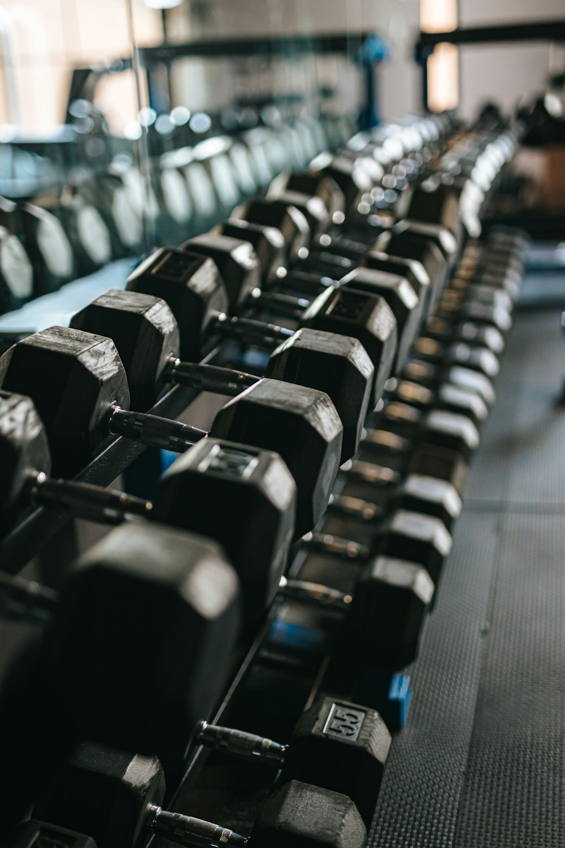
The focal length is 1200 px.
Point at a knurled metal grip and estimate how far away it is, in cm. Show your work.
Location: (86, 498)
Edge pixels: (30, 488), (150, 510)
Size in the image = √((150 - 30)² + (510 - 488)²) = 122 px
Real size ≈ 11.0 cm
Distance = focal length × real size / size in the image = 1200 × 11.0 / 122 = 108.2 cm
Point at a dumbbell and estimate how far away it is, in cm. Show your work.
Location: (312, 751)
Edge pixels: (75, 758), (388, 751)
Size in the image = √((388 - 75)² + (758 - 751)²) = 313 px
Real size ≈ 36.7 cm
Distance = focal length × real size / size in the image = 1200 × 36.7 / 313 = 140.7 cm
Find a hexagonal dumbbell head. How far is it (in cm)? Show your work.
Location: (147, 637)
Edge pixels: (126, 749), (187, 505)
Size in the image = √((187 - 126)² + (749 - 505)²) = 252 px
Real size ≈ 19.6 cm
Distance = focal length × real size / size in the image = 1200 × 19.6 / 252 = 93.3 cm
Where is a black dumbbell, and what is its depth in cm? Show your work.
Location: (288, 363)
Edge pixels: (69, 325), (369, 391)
Size in the image = √((369 - 69)² + (391 - 325)²) = 307 px
Real size ≈ 34.2 cm
Distance = focal length × real size / size in the image = 1200 × 34.2 / 307 = 133.7 cm
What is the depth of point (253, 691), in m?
1.80
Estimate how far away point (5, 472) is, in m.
1.06
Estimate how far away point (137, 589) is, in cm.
93.1
